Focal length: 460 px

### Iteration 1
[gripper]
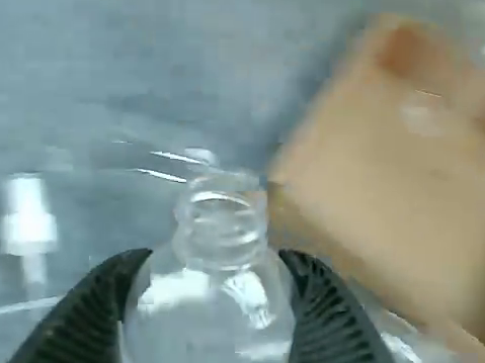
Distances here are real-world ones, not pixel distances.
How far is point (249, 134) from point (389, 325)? 13.7 centimetres

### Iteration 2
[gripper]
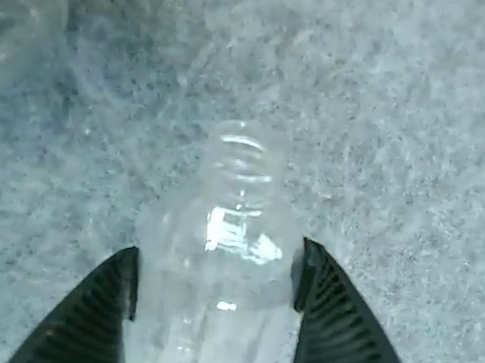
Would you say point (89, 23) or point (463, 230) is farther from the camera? point (463, 230)
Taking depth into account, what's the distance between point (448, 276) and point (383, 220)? 4.1 centimetres

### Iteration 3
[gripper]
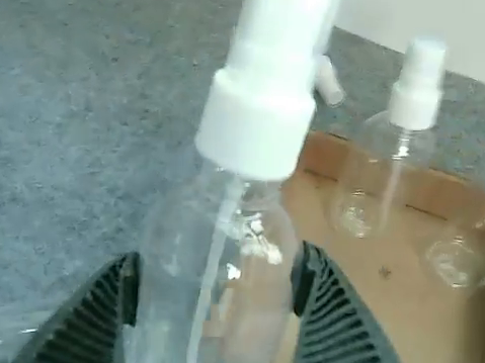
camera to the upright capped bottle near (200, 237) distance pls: 11.8 centimetres

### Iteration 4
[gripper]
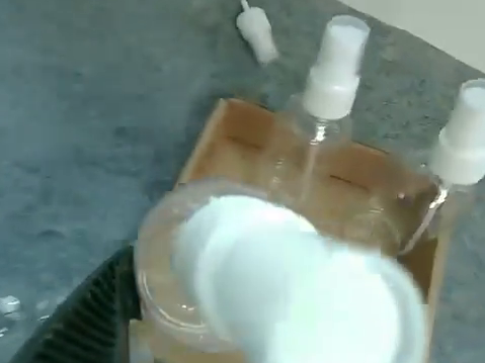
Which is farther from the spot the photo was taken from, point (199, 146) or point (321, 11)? point (321, 11)
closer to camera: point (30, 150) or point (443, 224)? point (443, 224)
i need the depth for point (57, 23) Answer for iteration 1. 29.8 centimetres
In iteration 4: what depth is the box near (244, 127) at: 30.6 centimetres
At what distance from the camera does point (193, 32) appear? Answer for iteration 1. 31.1 centimetres
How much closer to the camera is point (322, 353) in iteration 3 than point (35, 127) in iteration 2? 6.8 centimetres
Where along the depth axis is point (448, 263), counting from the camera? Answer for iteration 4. 30.1 centimetres
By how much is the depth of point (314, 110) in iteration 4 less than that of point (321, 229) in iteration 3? 9.8 centimetres
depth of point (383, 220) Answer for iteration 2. 19.3 centimetres
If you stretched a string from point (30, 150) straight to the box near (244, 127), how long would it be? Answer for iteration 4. 14.4 centimetres
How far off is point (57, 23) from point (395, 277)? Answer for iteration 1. 25.9 centimetres
